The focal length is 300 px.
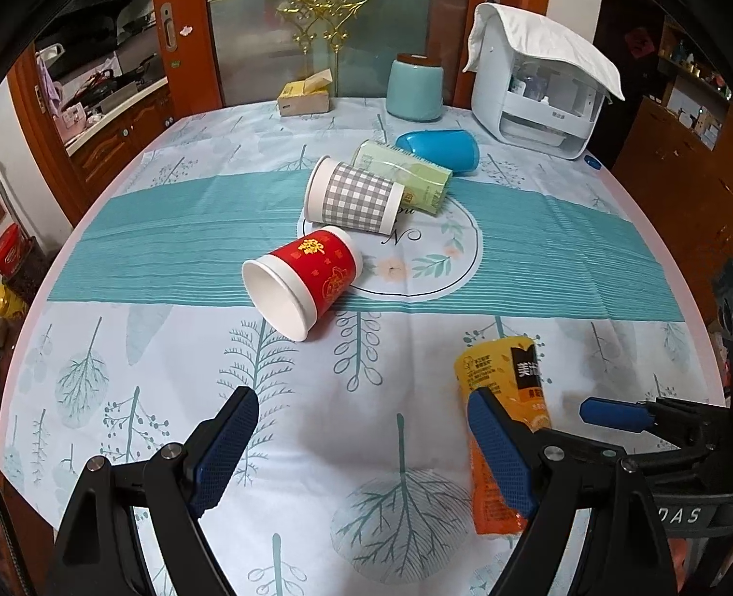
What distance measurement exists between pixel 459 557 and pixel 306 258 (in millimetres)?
243

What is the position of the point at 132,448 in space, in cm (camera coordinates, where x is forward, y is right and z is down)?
(16.5, -19.5, 12.2)

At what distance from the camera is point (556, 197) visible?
39.7 centimetres

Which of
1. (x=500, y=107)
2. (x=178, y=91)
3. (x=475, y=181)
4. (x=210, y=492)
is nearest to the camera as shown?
(x=210, y=492)

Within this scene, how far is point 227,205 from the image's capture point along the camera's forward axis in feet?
1.102

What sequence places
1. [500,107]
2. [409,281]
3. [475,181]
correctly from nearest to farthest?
1. [409,281]
2. [475,181]
3. [500,107]

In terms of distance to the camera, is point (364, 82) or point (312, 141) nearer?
point (312, 141)

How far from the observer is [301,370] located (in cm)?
22.1

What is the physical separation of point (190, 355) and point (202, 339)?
0.059 ft

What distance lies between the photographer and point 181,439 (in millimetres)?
177

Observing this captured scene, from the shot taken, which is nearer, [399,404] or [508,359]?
[508,359]

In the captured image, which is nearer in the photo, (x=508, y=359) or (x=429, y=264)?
(x=508, y=359)

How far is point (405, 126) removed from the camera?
0.495 meters

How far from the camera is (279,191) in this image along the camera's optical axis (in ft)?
1.152

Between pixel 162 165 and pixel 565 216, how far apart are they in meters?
0.695

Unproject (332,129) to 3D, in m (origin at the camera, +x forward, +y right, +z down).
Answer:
(0.471, -0.059, -0.304)

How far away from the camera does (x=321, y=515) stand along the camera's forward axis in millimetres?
158

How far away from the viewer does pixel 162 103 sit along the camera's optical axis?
1207mm

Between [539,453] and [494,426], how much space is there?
0.020 meters

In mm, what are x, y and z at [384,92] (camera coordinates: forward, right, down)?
(629, 49, -526)

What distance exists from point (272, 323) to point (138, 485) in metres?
0.189

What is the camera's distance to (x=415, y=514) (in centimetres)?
16.0

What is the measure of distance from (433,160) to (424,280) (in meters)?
0.184
